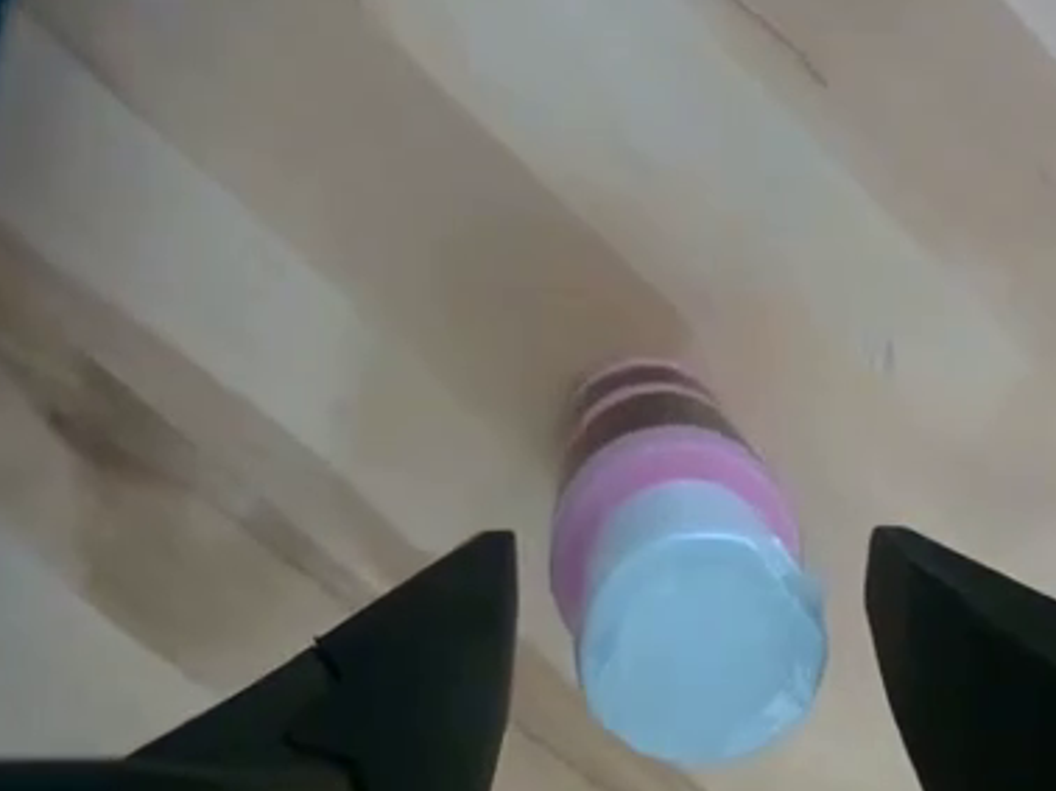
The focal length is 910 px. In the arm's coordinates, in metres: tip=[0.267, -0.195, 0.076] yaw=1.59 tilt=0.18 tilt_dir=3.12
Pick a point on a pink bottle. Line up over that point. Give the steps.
Pink bottle: at (683, 554)
Where the gripper would land: (714, 574)
Gap right in the image ≈ -0.005 m
Gap up in the image ≈ 0.007 m
Image right, in the arm's axes = (cos(yaw), sin(yaw)) = (cos(1.59), sin(1.59)) = (-0.019, 1.000)
Image up, in the arm's axes = (-sin(yaw), cos(yaw)) = (-1.000, -0.019)
Move = gap right × image right + gap up × image up = -0.005 × (-0.019, 1.000) + 0.007 × (-1.000, -0.019) = (-0.007, -0.005) m
Target = tip + move = (0.267, -0.195) + (-0.007, -0.005) = (0.260, -0.200) m
Length of the move = √((-0.007)² + (-0.005)²) = 0.009 m
Already lined up (within 0.02 m)? 0.009 < 0.02, so yes
